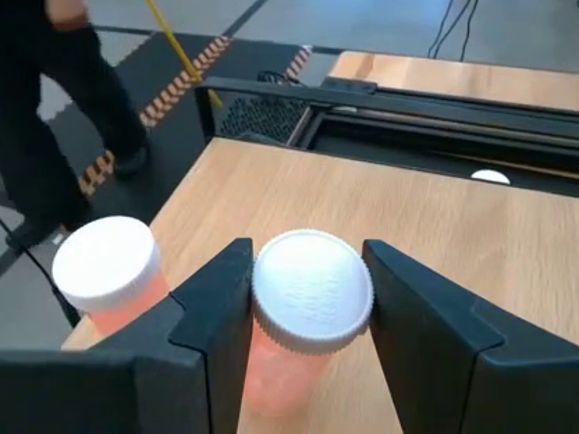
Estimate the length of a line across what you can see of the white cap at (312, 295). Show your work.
Physical size ~ 2.8 cm
Opposite edges: (312, 230), (312, 354)
Size in the image = 354 - 230 = 124 px
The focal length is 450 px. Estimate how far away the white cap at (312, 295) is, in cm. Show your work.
Depth = focal length * physical size / size in the image = 450 * 2.8 / 124 = 10.2 cm
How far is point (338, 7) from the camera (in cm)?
267.7
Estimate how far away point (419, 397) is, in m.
0.075
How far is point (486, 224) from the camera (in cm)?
18.8
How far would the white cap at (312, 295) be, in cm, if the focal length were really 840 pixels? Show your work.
Depth = focal length * physical size / size in the image = 840 * 2.8 / 124 = 19.0 cm
